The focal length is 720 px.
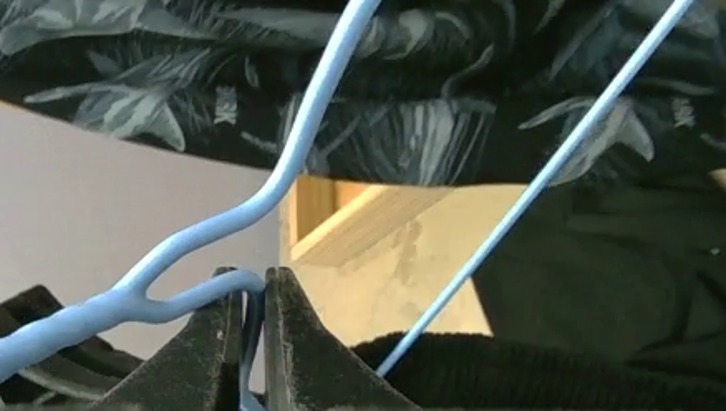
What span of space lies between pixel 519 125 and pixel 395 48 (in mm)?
62

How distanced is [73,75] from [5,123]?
0.651 metres

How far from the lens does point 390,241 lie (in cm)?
68.0

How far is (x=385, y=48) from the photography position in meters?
0.302

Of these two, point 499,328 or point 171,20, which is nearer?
point 171,20

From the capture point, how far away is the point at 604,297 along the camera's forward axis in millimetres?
446

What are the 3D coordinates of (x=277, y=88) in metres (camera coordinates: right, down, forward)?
(-0.037, -0.050, 0.305)

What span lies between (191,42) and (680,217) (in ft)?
0.868

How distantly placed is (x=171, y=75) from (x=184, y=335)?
0.214 metres

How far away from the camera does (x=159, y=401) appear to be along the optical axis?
7.8cm

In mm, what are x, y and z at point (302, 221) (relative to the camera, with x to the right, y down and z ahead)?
(-65, 16, 753)

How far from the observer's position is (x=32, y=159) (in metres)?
0.837

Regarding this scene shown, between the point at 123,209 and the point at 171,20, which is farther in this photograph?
the point at 123,209

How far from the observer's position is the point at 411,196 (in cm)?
61.3

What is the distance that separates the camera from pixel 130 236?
86.7 centimetres

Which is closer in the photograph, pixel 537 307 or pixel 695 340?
pixel 695 340

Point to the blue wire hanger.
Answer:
(320, 100)

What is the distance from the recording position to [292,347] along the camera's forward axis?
0.099 meters
